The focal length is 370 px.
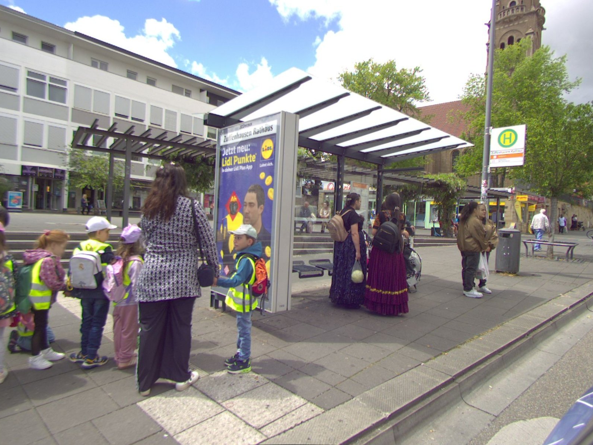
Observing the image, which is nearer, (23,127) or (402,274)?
(402,274)

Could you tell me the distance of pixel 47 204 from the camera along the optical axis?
28480 mm

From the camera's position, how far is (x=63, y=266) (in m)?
3.05

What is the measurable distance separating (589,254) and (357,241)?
13.1 meters

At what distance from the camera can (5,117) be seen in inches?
975

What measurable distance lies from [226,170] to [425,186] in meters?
14.2

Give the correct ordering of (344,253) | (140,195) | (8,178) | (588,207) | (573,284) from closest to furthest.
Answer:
(344,253), (573,284), (8,178), (140,195), (588,207)

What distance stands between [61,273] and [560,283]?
872cm

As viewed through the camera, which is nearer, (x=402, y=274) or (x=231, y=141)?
(x=231, y=141)

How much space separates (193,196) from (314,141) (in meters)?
3.54

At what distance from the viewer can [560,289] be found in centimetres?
692

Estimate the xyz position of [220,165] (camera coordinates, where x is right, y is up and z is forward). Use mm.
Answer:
(-982, 699, 4721)

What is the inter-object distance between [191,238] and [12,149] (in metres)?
29.6

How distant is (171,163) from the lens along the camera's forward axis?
2.64 meters

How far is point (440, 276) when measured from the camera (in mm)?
7710

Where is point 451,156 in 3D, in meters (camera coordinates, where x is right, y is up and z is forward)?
(23.81, 9.72, 56.73)

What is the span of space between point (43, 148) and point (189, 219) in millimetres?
29970

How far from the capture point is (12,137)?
25.1m

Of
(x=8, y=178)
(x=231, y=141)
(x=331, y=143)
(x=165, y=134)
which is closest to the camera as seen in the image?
(x=231, y=141)

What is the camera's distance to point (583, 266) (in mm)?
10387

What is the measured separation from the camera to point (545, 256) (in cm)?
1279

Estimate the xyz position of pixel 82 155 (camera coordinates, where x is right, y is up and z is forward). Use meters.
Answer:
(-14.38, 4.32, 24.60)

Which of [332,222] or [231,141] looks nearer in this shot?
[231,141]
